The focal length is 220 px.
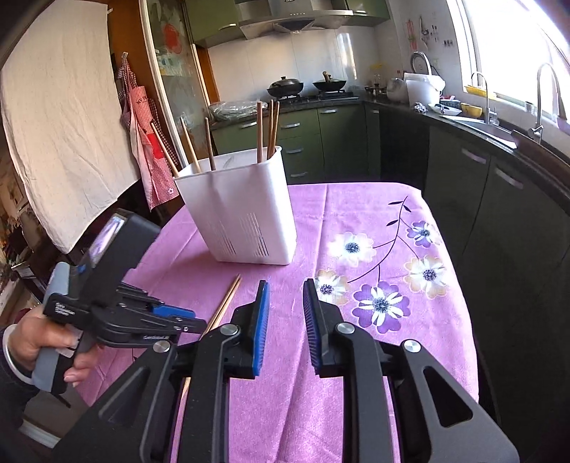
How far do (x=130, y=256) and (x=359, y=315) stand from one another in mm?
236

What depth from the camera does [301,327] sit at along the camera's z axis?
23.6 centimetres

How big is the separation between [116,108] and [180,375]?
1.502 m

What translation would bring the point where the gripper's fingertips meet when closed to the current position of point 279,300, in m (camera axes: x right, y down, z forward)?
(-0.006, 0.047, 0.142)

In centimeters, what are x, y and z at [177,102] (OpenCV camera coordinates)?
(-69.2, -87.3, 112.5)

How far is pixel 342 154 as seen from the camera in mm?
1741

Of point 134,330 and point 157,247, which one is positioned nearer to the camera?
point 134,330

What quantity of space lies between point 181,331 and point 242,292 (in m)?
0.130

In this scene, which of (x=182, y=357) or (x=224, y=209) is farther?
(x=224, y=209)

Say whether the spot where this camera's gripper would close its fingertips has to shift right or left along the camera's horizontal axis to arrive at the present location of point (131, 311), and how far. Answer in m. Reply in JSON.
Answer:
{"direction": "left", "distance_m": 0.120}

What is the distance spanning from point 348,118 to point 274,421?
6.106 feet

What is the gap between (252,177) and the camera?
0.230 metres

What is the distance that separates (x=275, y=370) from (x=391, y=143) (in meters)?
1.453

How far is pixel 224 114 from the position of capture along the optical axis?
1574 mm

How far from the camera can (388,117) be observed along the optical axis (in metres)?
1.139

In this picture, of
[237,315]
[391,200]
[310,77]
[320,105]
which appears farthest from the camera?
[310,77]

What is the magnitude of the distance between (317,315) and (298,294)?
7.48 inches

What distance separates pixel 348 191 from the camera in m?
0.450

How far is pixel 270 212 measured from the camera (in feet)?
0.845

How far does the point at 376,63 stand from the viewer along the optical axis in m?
1.600

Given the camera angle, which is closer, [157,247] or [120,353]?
[120,353]

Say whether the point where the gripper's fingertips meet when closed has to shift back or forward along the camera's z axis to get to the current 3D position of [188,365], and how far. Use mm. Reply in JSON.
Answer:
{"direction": "back", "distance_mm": 65}

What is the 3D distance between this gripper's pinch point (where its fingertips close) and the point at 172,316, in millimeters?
132

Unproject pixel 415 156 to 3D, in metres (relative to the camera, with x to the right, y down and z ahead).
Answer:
(0.714, -0.421, 0.973)

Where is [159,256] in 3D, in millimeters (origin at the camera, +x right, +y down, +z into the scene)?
(-254, 45, 401)

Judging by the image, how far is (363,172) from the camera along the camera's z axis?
1.847 m

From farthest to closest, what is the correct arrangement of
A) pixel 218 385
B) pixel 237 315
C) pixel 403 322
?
1. pixel 403 322
2. pixel 237 315
3. pixel 218 385
